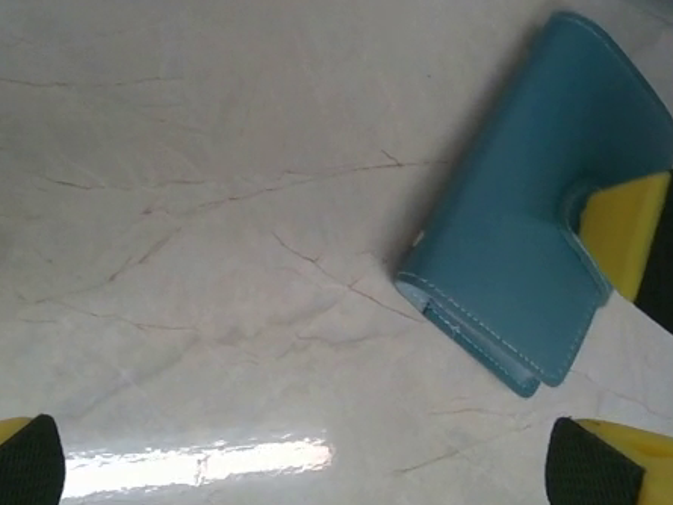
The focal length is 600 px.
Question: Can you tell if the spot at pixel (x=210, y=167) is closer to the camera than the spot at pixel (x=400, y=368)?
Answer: Yes.

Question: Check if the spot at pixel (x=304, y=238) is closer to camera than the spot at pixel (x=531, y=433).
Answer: Yes.

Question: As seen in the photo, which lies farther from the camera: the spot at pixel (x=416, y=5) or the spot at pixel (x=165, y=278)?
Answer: The spot at pixel (x=416, y=5).

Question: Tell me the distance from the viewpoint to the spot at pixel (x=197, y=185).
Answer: ~0.151 meters.

